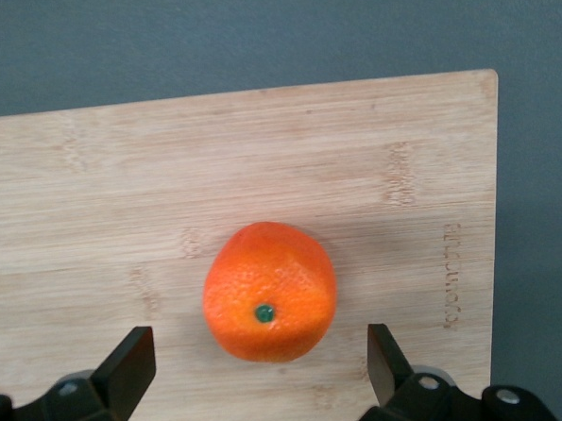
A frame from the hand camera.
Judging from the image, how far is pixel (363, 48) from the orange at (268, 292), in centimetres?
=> roughly 14.5 centimetres
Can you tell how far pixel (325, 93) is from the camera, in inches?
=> roughly 7.9 inches
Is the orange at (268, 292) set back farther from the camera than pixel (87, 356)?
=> no
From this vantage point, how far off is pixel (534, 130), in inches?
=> roughly 8.4 inches
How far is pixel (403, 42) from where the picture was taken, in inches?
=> roughly 8.1 inches
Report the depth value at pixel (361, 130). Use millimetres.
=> roughly 204 millimetres
